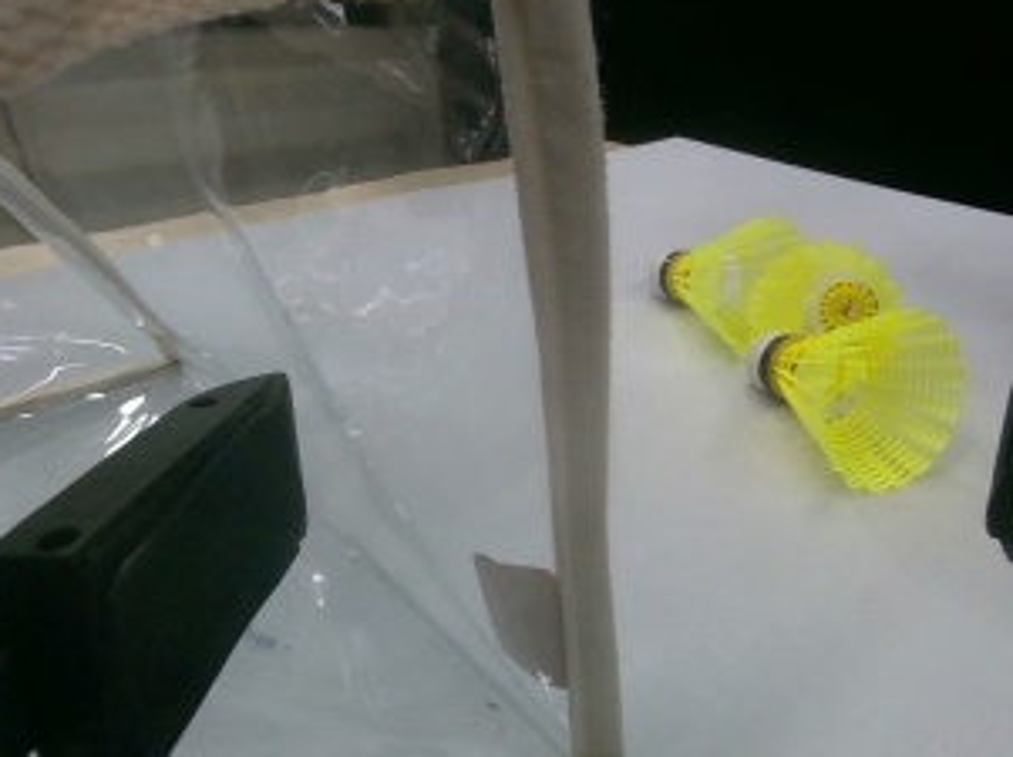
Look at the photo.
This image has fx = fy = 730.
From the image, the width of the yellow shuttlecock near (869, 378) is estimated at 6.1 centimetres.
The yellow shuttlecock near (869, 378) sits 28.7 centimetres from the camera.
